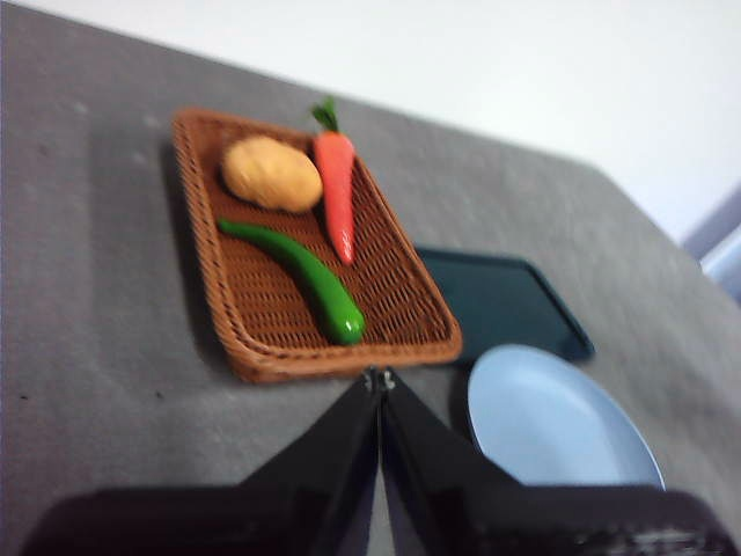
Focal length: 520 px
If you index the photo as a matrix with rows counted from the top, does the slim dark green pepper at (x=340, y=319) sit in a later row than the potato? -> yes
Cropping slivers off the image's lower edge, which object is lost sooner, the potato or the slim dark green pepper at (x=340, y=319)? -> the slim dark green pepper
